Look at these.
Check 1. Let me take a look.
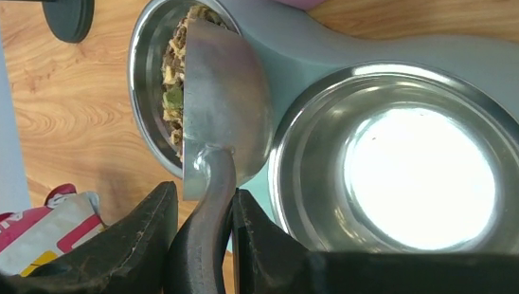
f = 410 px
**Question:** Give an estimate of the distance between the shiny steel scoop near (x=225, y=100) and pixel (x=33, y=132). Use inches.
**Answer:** 22.9 in.

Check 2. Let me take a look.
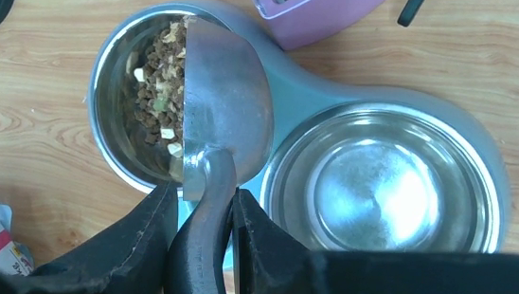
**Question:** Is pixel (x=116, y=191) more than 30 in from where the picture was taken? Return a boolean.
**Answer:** False

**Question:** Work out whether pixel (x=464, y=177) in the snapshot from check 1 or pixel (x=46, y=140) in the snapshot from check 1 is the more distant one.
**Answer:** Pixel (x=46, y=140) in the snapshot from check 1.

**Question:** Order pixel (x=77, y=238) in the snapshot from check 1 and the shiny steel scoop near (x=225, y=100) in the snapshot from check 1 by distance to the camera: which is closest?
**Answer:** The shiny steel scoop near (x=225, y=100) in the snapshot from check 1.

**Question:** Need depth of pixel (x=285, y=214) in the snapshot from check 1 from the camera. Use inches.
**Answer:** 9.4 in.

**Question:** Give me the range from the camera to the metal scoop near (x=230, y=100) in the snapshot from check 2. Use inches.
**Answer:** 6.3 in.

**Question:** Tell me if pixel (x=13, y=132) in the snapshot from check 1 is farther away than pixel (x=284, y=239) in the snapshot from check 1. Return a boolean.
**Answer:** True

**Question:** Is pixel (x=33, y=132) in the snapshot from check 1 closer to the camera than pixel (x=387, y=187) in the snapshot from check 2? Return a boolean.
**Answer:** False

